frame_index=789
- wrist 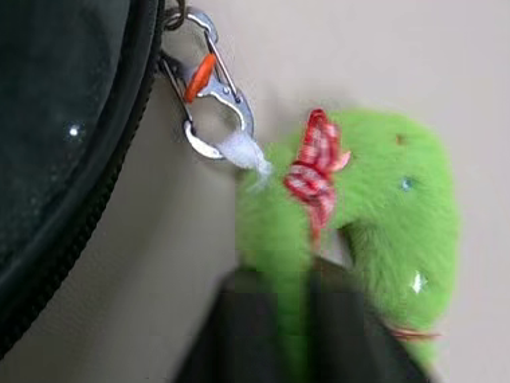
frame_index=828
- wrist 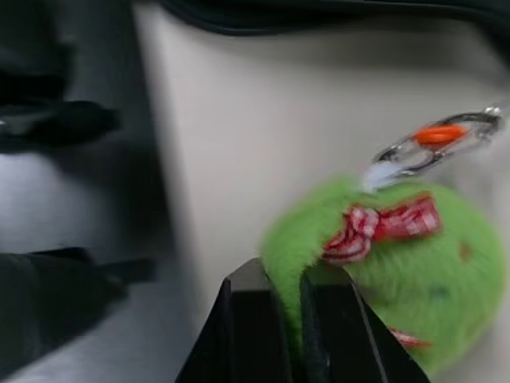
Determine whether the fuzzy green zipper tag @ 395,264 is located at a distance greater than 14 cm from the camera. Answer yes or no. no
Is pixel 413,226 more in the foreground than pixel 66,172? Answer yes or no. yes
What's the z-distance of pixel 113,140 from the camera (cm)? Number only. 81.1
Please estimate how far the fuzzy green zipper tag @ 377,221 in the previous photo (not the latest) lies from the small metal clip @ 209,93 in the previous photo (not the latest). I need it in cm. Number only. 4.4
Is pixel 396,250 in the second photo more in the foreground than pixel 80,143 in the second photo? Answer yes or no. yes
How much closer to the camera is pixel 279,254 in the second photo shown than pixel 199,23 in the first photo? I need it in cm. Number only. 3.0
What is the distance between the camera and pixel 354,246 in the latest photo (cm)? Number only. 9.3
